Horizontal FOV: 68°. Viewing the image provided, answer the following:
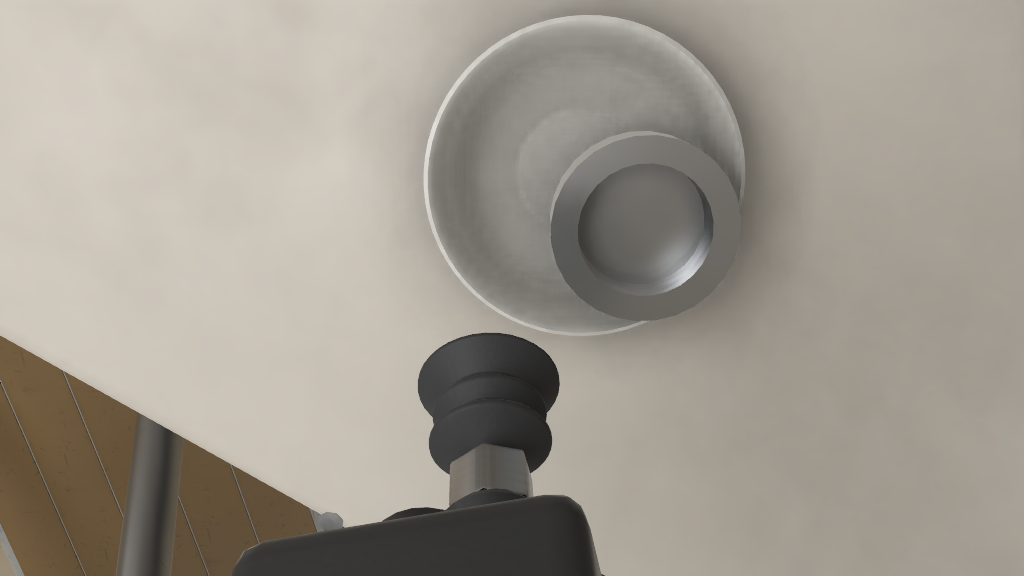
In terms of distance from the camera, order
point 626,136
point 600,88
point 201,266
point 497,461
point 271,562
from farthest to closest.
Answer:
point 201,266 > point 600,88 > point 626,136 > point 497,461 > point 271,562

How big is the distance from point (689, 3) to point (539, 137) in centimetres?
6.7

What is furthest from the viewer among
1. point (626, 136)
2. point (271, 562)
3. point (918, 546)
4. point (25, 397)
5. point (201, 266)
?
point (25, 397)

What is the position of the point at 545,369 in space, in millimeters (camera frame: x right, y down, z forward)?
(6, 14, 130)

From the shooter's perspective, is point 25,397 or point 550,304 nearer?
point 550,304

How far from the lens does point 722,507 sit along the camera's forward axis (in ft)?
1.008

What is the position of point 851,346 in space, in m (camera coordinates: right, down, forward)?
(0.128, 0.022, 0.287)

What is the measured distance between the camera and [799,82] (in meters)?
0.261

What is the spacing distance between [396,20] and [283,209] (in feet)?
0.259

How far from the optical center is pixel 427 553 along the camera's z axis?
0.205 feet

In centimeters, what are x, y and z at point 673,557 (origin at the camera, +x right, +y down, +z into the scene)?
(6.7, 11.1, 31.4)

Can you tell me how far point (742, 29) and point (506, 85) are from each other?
0.270 ft

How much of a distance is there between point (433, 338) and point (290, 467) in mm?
82

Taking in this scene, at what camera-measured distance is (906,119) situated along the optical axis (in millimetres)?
263

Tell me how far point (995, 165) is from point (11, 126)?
1.145 ft

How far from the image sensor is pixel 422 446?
11.96 inches

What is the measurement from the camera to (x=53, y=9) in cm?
26.2

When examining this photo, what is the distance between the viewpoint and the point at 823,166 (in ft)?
0.881

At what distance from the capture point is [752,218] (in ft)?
0.900

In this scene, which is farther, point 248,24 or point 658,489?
point 658,489

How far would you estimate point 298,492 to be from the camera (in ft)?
1.024

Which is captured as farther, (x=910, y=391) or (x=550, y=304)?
(x=910, y=391)

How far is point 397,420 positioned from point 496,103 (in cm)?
13.0
